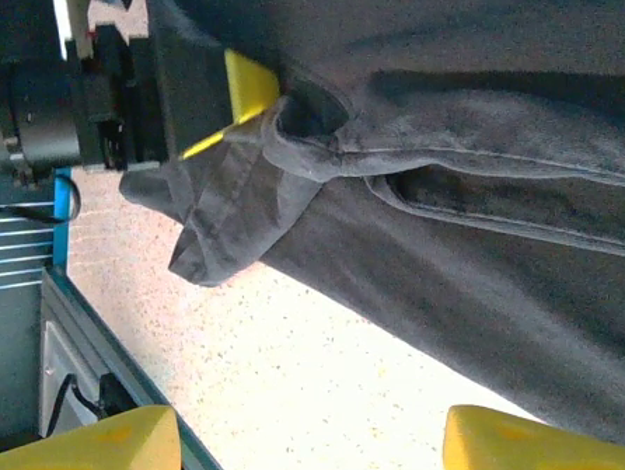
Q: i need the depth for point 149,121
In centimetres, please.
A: 26.2
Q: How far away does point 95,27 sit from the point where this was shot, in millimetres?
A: 239
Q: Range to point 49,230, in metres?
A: 0.689
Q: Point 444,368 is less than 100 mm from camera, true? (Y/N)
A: N.
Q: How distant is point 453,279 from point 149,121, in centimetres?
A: 16.0
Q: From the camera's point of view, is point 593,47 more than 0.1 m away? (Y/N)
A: Y.
